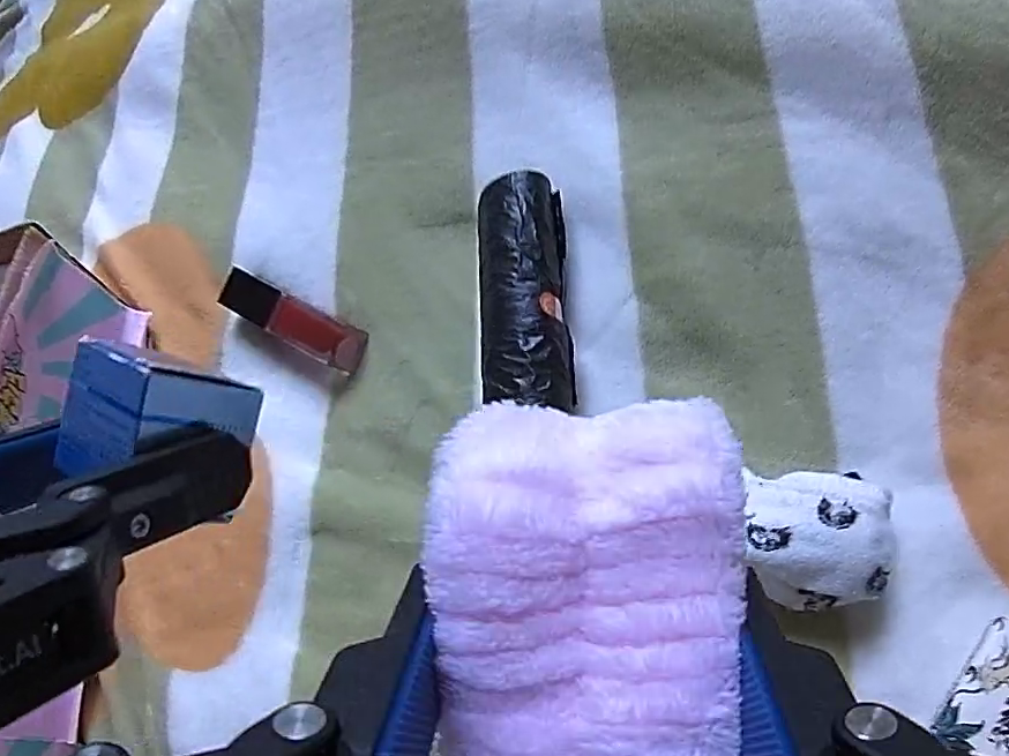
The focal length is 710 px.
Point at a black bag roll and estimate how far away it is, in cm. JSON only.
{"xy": [529, 366], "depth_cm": 25.6}
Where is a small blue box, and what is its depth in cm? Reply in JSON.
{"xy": [125, 397], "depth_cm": 11.7}
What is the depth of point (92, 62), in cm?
38.8
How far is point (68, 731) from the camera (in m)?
0.239
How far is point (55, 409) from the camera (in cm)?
26.1
